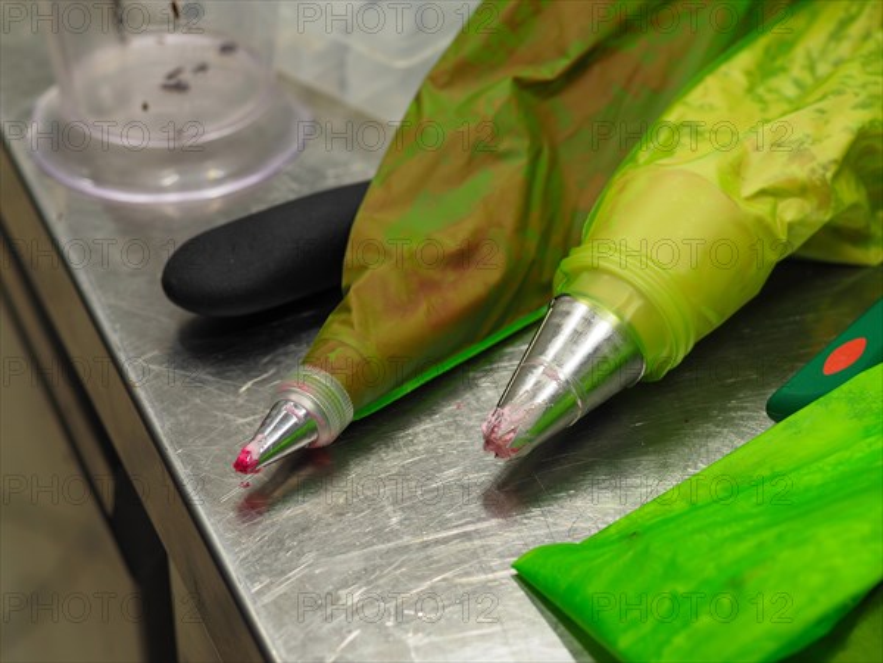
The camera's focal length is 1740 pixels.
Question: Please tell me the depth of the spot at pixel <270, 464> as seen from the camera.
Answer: 50.2 centimetres

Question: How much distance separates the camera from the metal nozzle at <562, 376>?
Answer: 48.4 centimetres

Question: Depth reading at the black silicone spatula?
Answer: 53.9 centimetres

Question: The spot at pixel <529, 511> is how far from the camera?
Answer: 49.1 centimetres

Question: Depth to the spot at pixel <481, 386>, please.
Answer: 53.5 centimetres

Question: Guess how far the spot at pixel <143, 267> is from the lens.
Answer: 59.1 centimetres

